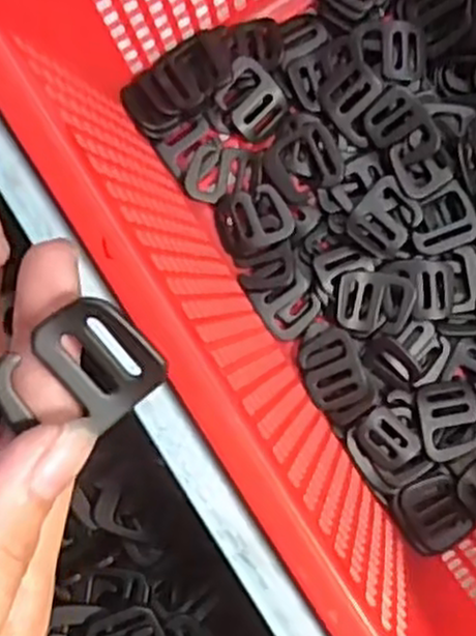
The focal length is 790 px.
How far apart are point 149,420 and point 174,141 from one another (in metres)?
0.160

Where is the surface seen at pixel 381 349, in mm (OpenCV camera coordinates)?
(61, 14, 333)

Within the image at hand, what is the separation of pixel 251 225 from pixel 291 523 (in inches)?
6.25

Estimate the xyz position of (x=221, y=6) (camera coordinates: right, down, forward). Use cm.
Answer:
(-0.6, -13.2, 34.3)

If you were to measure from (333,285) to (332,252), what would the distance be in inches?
0.57

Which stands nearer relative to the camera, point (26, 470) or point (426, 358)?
point (26, 470)

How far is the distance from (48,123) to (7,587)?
0.135 metres

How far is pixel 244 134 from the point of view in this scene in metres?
0.346

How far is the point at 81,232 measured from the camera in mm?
229

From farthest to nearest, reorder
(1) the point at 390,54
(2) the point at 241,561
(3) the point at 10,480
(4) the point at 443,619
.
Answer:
(1) the point at 390,54, (4) the point at 443,619, (2) the point at 241,561, (3) the point at 10,480

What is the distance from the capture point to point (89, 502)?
0.319 m

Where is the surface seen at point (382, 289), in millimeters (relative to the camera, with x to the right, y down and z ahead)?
(62, -12, 336)

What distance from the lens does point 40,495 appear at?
151mm

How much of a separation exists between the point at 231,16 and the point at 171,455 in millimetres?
206

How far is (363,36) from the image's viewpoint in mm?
342

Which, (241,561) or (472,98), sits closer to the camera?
(241,561)

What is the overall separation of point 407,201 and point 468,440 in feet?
0.344

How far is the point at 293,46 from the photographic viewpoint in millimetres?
349

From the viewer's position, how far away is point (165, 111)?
34.3 cm

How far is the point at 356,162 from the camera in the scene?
0.341 m

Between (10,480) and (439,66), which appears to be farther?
(439,66)

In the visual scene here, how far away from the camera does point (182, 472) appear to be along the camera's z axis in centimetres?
23.3

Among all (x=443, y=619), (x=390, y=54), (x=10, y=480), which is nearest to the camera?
(x=10, y=480)
